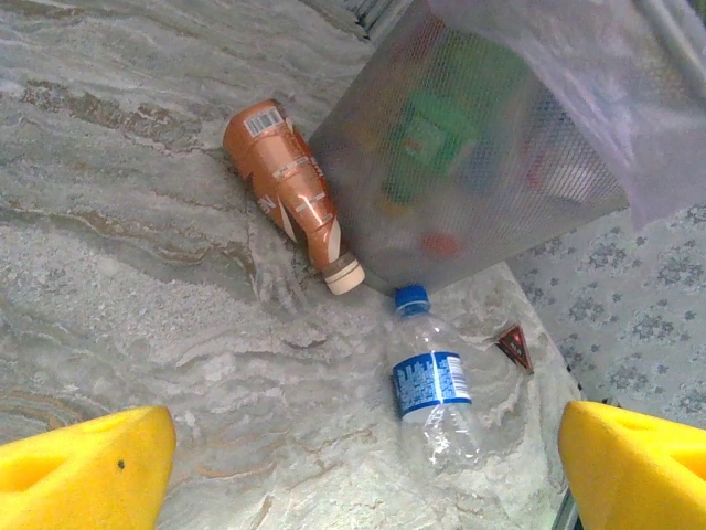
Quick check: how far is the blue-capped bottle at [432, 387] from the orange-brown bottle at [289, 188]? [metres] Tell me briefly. Best guess: 0.189m.
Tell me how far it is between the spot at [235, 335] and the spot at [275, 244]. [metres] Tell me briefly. Roughly 0.090m in a straight line.
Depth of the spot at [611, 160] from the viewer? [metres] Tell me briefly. It's about 0.242m away.
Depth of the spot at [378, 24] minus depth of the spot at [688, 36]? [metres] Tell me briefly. About 0.530m.
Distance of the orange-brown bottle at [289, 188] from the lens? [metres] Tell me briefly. Somewhere near 0.336m.
